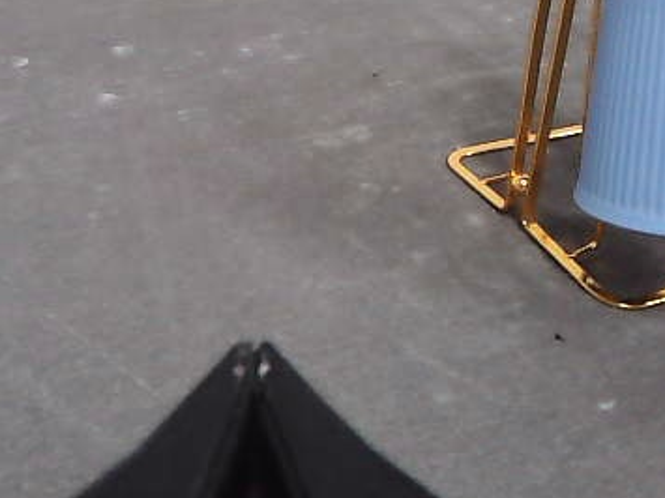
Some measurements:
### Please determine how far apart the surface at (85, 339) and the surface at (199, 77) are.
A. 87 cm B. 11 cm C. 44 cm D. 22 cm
D

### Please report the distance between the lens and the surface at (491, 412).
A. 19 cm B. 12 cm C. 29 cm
C

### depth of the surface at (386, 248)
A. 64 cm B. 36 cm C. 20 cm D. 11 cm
B

